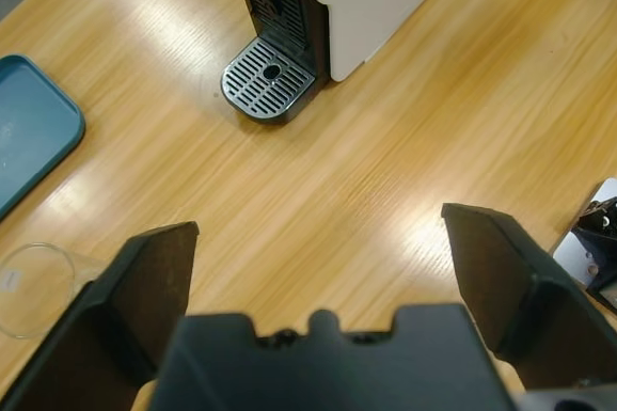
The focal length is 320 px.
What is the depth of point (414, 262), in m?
0.304
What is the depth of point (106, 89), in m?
0.357
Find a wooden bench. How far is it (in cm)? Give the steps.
Pixel: (400, 160)
Endpoints: (21, 202), (583, 202)
Apparent size = 583 - 21 = 562 px
Actual size ≈ 57.9 cm
Distance from the camera = focal length · actual size / apparent size = 320 · 57.9 / 562 = 33.0 cm
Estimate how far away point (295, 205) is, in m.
0.321
